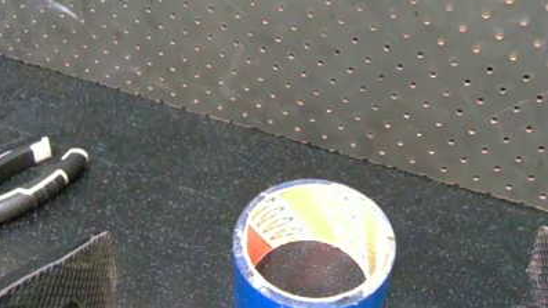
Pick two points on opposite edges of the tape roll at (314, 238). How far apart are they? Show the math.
Actual size ~ 8.3 cm
Opposite edges: (233, 261), (394, 261)
Apparent size = 394 - 233 = 161 px
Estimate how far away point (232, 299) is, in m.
0.267
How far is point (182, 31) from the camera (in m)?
0.410
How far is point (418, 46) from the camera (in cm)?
34.6
